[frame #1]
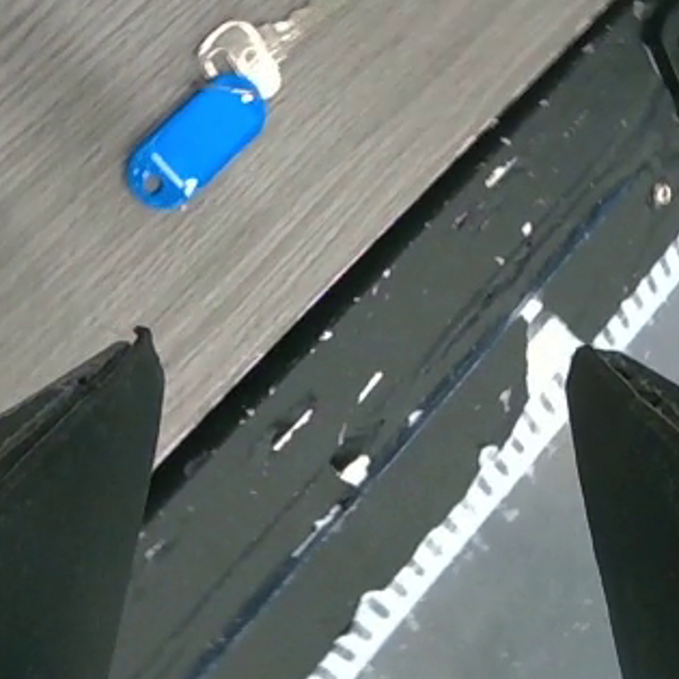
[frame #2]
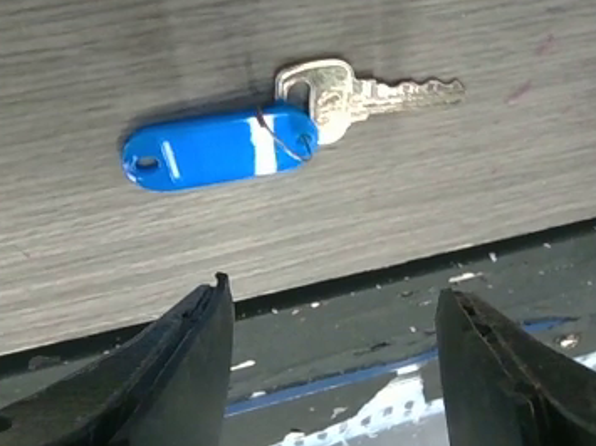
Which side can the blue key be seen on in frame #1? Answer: left
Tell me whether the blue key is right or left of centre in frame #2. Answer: left
